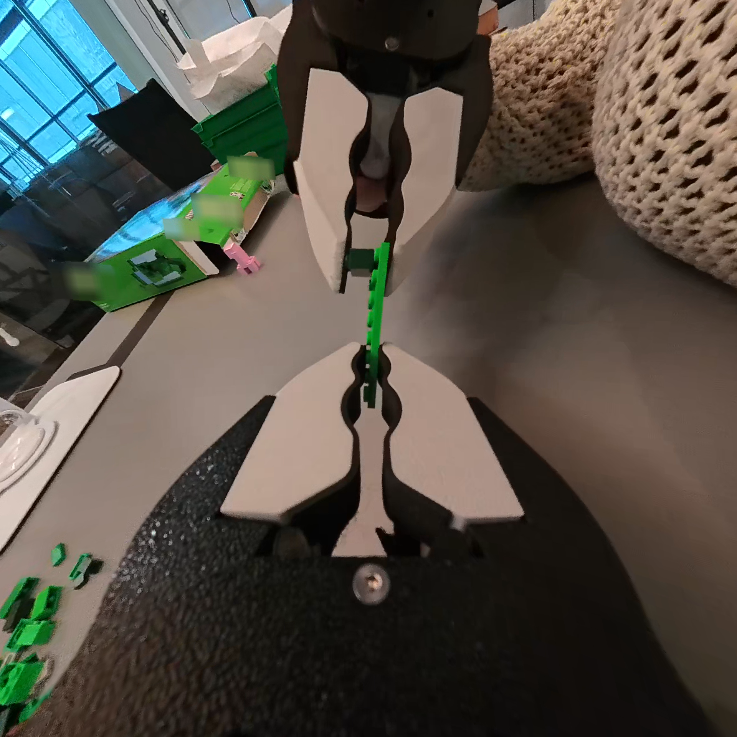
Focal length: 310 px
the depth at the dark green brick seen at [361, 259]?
The distance from the camera to the dark green brick seen at [361, 259] is 0.124 meters.
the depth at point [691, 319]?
The distance from the camera to point [691, 319] is 0.151 meters.
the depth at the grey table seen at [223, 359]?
The distance from the camera to the grey table seen at [223, 359] is 0.308 meters.
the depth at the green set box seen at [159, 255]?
The distance from the camera to the green set box seen at [159, 255] is 0.432 meters.
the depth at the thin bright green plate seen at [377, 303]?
The distance from the camera to the thin bright green plate seen at [377, 303] is 0.120 meters.
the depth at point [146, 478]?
The distance from the camera to point [146, 478] is 0.248 meters.
